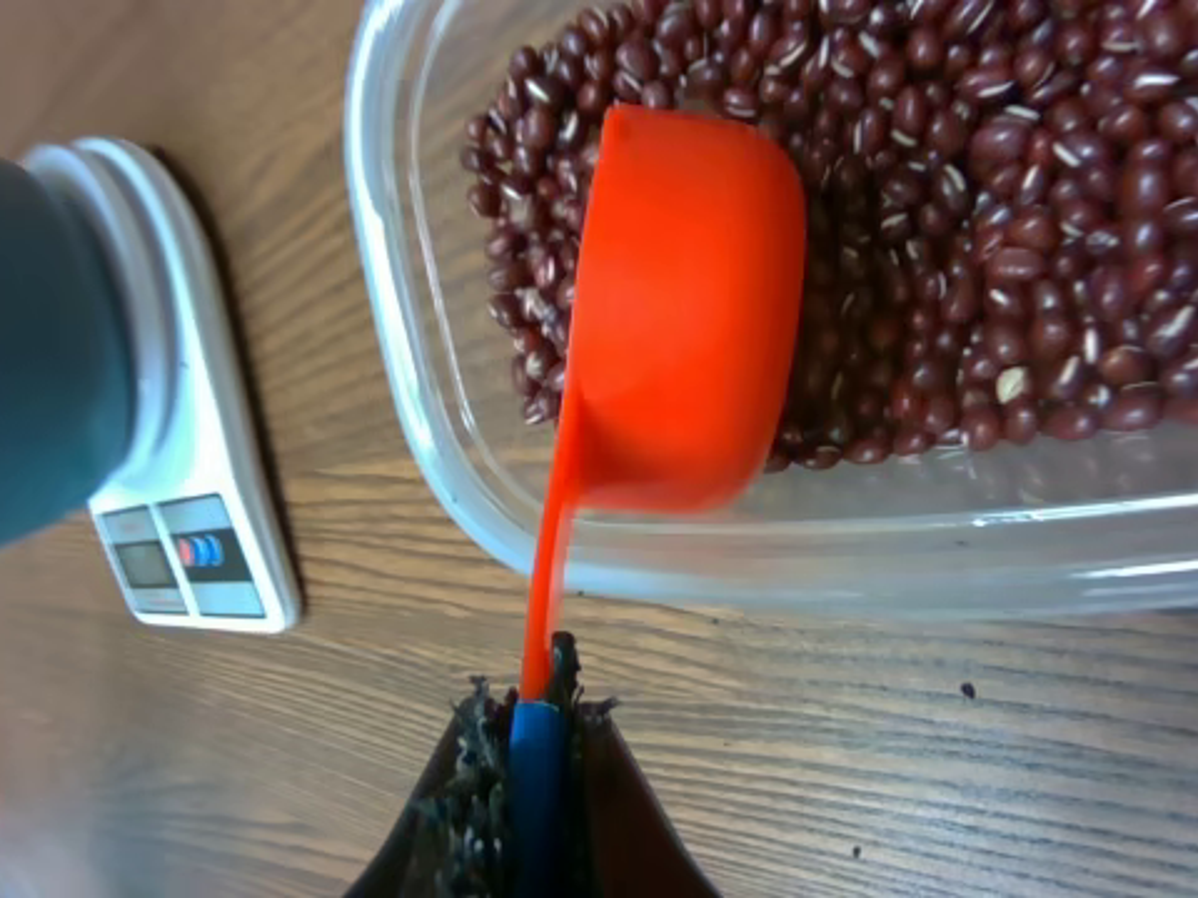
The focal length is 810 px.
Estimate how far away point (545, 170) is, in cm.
15.4
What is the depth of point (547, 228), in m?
0.154
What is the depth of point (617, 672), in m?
0.231
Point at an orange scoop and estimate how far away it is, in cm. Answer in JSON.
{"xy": [695, 245], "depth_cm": 10.8}
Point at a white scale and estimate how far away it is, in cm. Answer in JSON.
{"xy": [183, 512], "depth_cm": 34.7}
